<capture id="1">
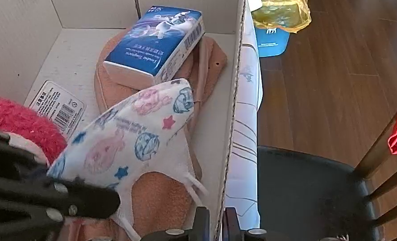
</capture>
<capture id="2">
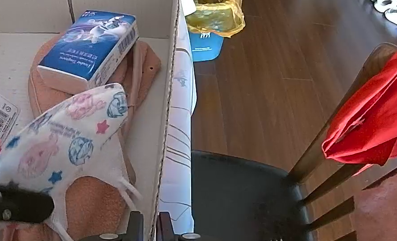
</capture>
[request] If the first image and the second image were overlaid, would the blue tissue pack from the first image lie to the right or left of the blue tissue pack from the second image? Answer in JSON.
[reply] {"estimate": "right"}
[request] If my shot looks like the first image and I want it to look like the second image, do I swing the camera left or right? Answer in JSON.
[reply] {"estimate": "right"}
